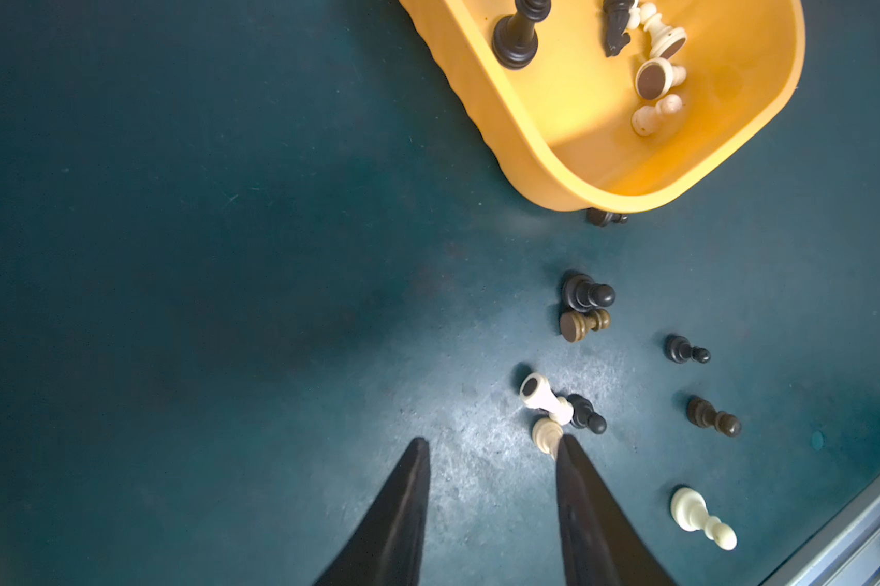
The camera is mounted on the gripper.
In gripper-forward terms, how far away is the black pawn at (584, 419) from the tips? approx. 7.0 centimetres
In gripper-forward terms, how far away is the brown pawn at (576, 324) from the tips? approx. 8.9 centimetres
Is it a move to the right to line the TCP up with the black pawn at (584, 419)? True or false? true
Is the brown pawn at (576, 324) left or right of the gripper, and by how much? right 4.5 centimetres
